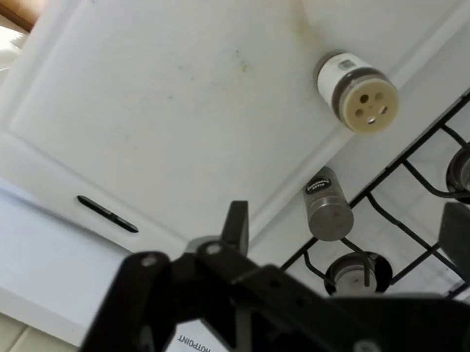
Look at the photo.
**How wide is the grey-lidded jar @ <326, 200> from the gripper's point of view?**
The grey-lidded jar @ <326, 200>: about 0.04 meters.

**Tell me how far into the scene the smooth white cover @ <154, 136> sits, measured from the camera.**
Looks like 0.36 meters.

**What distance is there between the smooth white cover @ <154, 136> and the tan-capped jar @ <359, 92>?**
Around 0.21 meters.

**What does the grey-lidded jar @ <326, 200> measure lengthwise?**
0.07 meters or so.

